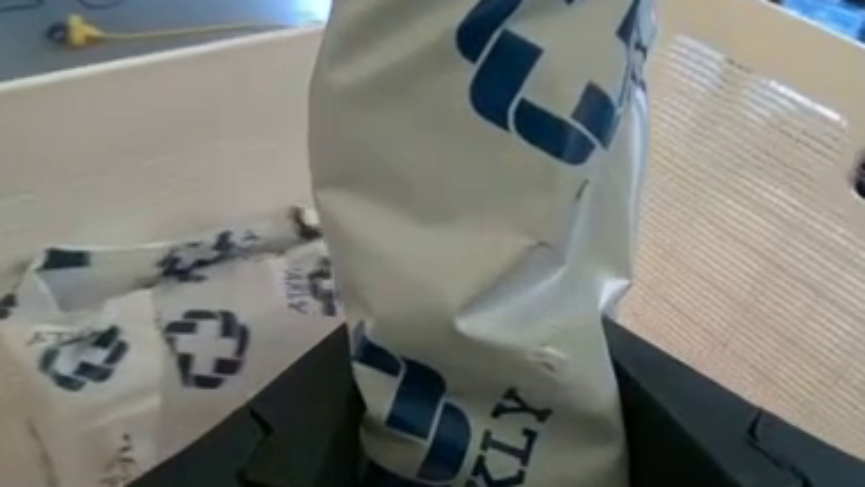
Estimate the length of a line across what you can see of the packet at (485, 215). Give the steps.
Actual size ≈ 3.7 cm
Opposite edges: (318, 214), (635, 217)
Size in pixels = √((635 − 318)² + (217 − 214)²) = 317 px
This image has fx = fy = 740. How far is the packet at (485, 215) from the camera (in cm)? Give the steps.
Depth = focal length × actual size / size in pixels = 740 × 3.7 / 317 = 8.6 cm
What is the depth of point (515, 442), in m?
0.079
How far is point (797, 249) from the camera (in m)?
0.310
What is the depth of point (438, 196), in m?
0.083
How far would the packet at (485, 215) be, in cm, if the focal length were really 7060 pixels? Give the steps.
Depth = focal length × actual size / size in pixels = 7060 × 3.7 / 317 = 82.4 cm
